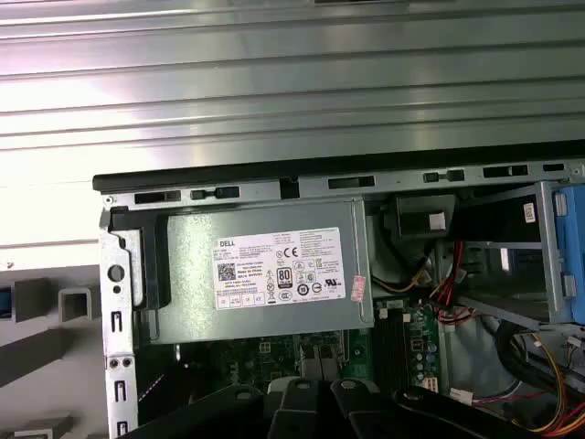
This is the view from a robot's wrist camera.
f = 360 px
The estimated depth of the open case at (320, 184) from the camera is 0.209 meters.
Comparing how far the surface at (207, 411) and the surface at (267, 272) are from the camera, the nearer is the surface at (207, 411).
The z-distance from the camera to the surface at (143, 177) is 0.207 meters.
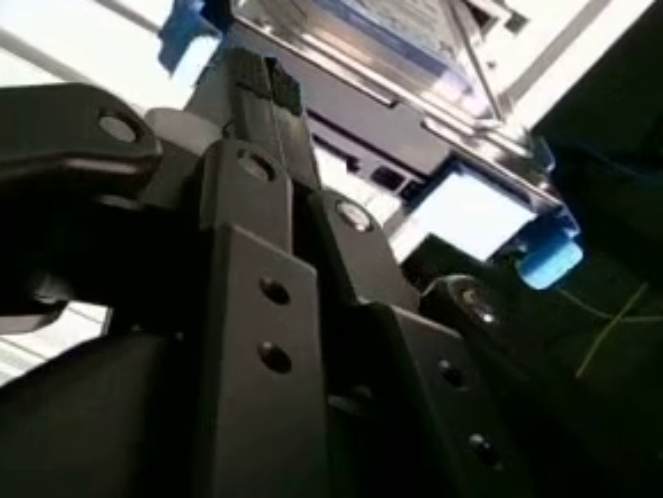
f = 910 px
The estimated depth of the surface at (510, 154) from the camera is 0.244 meters.
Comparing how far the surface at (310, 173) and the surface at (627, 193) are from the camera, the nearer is the surface at (310, 173).
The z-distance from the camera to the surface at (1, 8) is 0.353 meters.
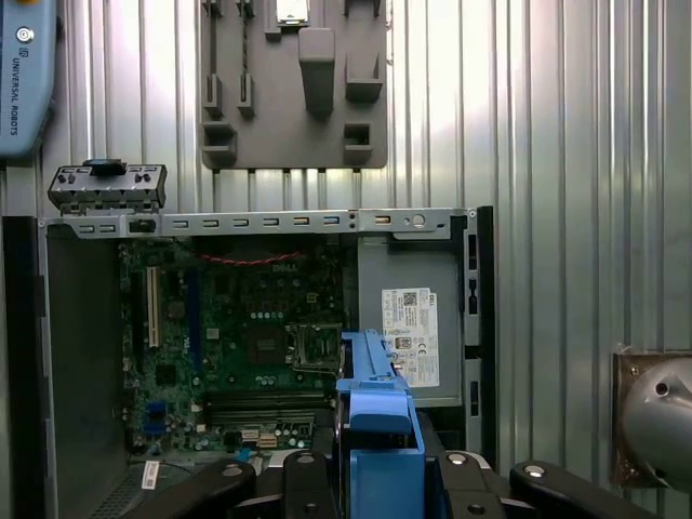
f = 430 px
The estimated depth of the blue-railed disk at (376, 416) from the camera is 0.119 meters.
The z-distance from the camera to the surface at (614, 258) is 0.502 meters.
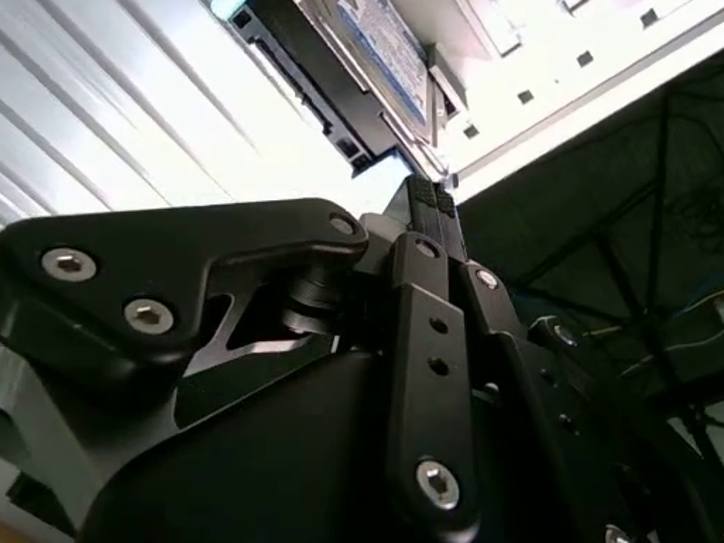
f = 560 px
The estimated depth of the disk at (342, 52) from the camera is 0.185 meters.
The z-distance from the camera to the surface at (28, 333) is 0.070 meters.
